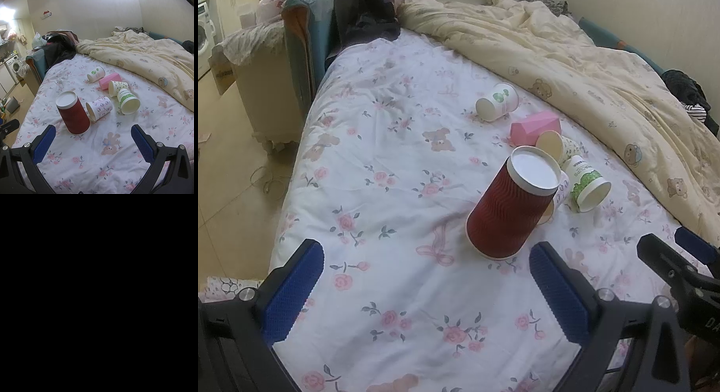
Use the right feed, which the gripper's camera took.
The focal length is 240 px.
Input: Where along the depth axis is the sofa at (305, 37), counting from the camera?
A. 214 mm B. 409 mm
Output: B. 409 mm
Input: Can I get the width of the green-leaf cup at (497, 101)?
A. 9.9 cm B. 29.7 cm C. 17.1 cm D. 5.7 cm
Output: D. 5.7 cm
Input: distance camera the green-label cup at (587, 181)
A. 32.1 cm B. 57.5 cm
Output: A. 32.1 cm
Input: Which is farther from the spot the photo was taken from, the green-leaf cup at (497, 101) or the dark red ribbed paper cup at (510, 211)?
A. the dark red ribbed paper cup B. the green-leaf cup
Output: B. the green-leaf cup
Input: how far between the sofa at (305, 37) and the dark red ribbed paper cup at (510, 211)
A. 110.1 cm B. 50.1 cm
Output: B. 50.1 cm
